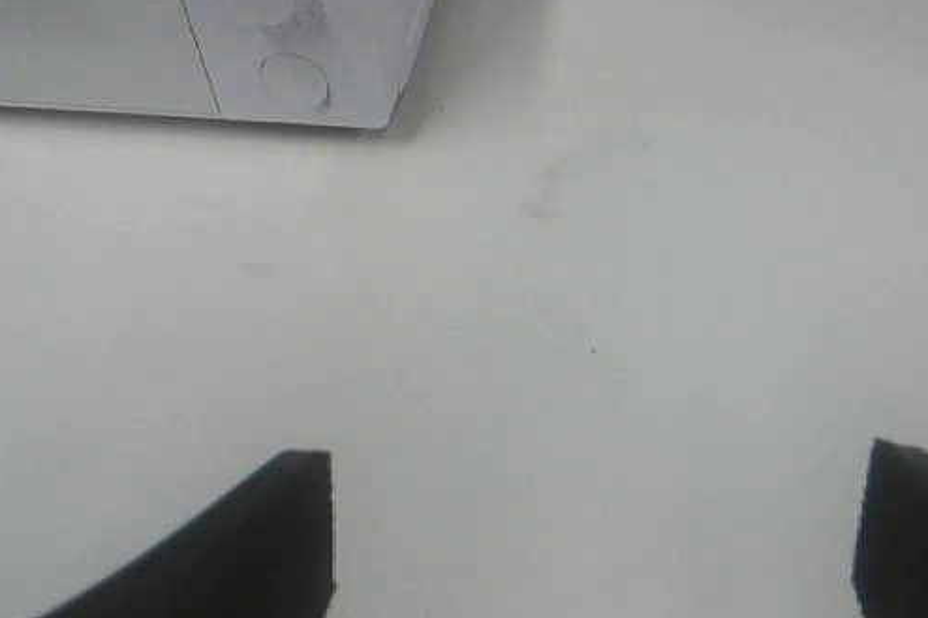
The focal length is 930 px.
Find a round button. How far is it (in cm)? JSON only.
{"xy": [293, 81], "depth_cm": 50.2}
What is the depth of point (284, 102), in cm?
51.3
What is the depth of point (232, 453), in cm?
40.9
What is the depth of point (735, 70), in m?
0.60
